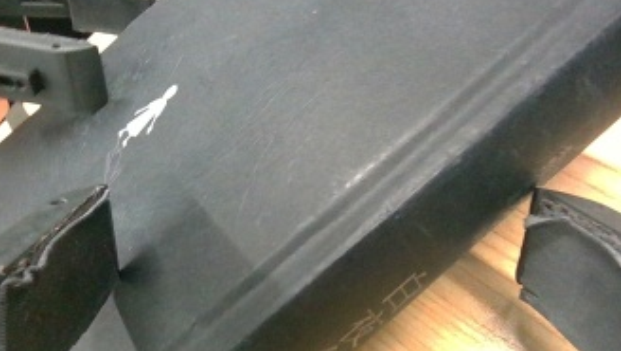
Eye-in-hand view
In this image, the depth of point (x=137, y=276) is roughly 0.082 m.
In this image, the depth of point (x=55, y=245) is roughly 0.062 m.
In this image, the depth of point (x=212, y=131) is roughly 0.096 m.
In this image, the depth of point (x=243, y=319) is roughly 0.066 m.
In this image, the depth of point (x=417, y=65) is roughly 0.080 m.
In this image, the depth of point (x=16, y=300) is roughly 0.052 m.
